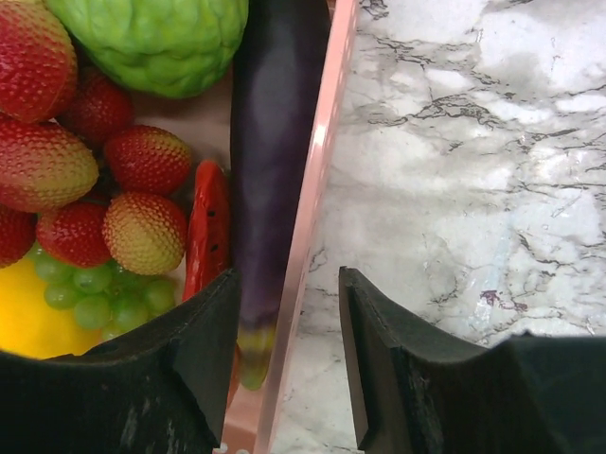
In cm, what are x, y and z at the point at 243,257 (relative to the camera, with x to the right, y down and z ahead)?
(-3.1, 1.4, 18.4)

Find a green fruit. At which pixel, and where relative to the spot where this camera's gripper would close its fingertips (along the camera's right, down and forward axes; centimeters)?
[152, 37], offset (-4.8, -8.7, -2.1)

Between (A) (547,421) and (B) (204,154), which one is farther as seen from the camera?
(B) (204,154)

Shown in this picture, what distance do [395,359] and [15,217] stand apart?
0.187 m

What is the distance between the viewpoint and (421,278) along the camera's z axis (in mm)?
213

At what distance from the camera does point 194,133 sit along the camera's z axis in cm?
22.0

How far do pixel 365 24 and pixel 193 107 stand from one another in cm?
10.7

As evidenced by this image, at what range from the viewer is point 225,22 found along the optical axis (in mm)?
136

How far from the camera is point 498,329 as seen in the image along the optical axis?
0.208 meters

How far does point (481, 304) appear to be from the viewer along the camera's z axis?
0.208 meters

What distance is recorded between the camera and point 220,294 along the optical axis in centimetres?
11.5

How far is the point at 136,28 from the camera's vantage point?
12.5 cm

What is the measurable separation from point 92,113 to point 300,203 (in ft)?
0.356

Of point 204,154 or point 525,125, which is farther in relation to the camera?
point 204,154

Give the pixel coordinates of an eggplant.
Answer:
(270, 142)

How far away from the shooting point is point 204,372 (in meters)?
0.097

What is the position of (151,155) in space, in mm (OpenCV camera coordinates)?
(-70, -34, 169)

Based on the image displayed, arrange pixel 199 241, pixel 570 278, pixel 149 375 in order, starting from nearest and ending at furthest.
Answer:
pixel 149 375 < pixel 199 241 < pixel 570 278
